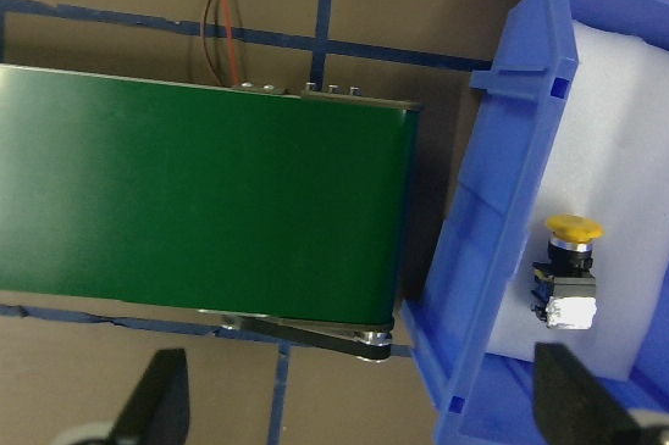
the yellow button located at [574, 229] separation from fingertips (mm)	295
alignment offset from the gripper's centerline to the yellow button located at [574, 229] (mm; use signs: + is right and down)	[170, 23]
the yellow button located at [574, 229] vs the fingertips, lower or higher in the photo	higher
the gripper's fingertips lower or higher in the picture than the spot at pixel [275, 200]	lower
